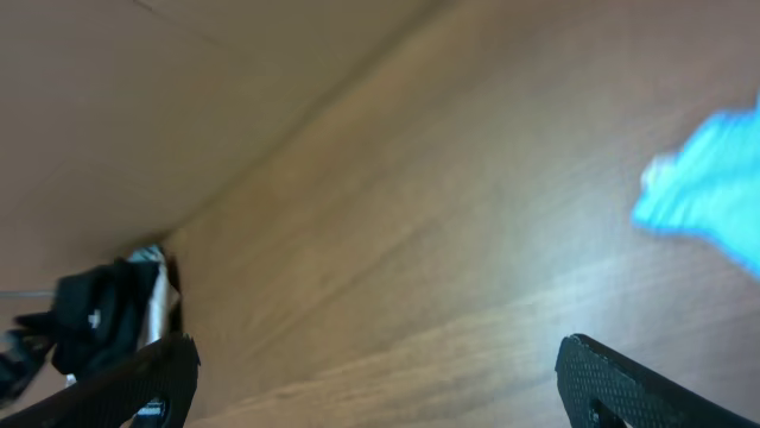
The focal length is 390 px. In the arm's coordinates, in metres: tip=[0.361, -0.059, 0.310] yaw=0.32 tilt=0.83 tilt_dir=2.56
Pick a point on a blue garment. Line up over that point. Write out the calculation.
Blue garment: at (701, 201)
Where the gripper would land: (573, 305)
Error right in the image ≈ 0.100 m
Error up in the image ≈ 0.082 m
Image right, in the arm's axes = (cos(yaw), sin(yaw)) = (cos(0.32), sin(0.32)) = (0.949, 0.315)
Image up, in the arm's axes = (-sin(yaw), cos(yaw)) = (-0.315, 0.949)
Move = error right × image right + error up × image up = 0.100 × (0.949, 0.315) + 0.082 × (-0.315, 0.949) = (0.069, 0.109) m
Goal = tip + move = (0.361, -0.059) + (0.069, 0.109) = (0.430, 0.050) m
Distance to move = √(0.069² + 0.109²) = 0.129 m
Already lined up (within 0.02 m)? 0.129 ≥ 0.02, so no
